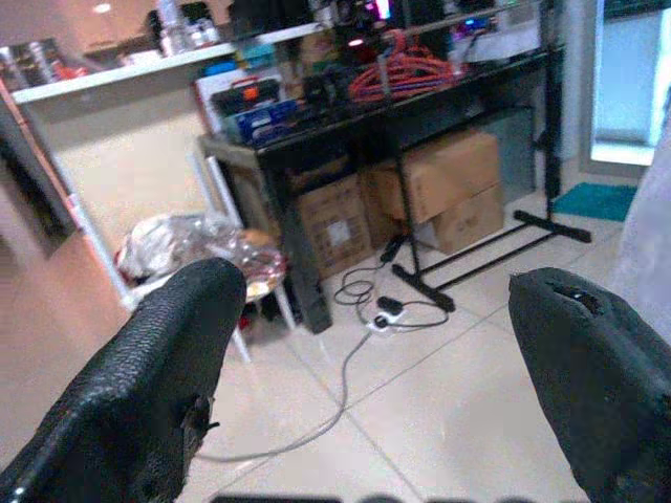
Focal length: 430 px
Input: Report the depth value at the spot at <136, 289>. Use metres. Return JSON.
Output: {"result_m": 1.50}
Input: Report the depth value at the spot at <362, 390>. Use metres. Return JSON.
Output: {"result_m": 1.21}
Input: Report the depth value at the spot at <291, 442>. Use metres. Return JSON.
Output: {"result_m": 1.11}
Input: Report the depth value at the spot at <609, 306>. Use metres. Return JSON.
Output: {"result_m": 0.07}
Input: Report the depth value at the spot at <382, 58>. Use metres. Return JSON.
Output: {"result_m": 1.21}
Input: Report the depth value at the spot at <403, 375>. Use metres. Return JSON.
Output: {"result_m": 1.22}
